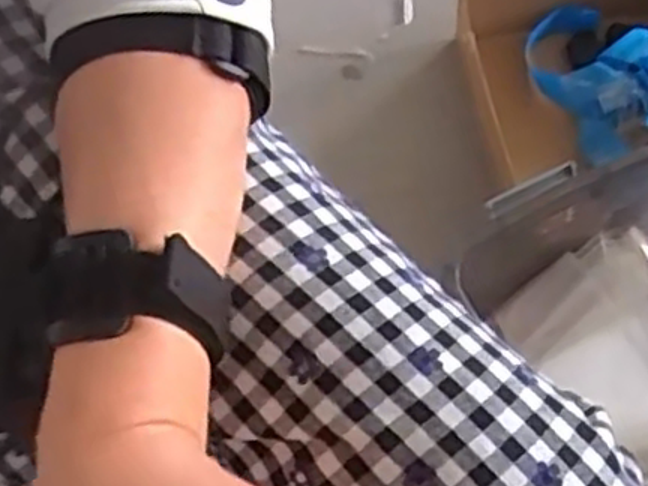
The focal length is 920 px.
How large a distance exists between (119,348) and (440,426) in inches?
4.25

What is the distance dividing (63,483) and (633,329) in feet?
1.976

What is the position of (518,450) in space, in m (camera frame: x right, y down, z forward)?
(0.066, 0.071, 0.311)

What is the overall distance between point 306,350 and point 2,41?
7.20 inches

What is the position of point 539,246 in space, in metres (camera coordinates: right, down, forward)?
(0.209, 0.004, 0.881)

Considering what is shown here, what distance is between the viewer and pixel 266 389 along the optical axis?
1.096 feet

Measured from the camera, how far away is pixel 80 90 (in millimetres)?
331

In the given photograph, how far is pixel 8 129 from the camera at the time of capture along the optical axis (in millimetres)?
379

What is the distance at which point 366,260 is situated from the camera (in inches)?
13.94

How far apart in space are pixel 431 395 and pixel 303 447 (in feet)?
0.159

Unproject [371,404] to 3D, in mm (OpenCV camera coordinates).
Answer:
(17, 56, 320)

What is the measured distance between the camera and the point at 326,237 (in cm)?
35.6

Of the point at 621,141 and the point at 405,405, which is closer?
the point at 405,405

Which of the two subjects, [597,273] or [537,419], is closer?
[537,419]

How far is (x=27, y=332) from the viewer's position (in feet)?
1.059

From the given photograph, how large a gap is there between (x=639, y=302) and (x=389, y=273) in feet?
1.751

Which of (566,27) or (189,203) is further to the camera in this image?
(566,27)

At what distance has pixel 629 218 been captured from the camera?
80.6cm

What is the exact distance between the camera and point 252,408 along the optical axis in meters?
0.335

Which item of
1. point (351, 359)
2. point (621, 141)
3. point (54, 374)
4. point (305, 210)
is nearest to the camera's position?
point (54, 374)

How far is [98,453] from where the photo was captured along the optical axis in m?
0.268

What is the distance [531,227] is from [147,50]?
0.625 m

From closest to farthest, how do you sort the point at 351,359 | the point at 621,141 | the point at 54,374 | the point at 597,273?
1. the point at 54,374
2. the point at 351,359
3. the point at 597,273
4. the point at 621,141
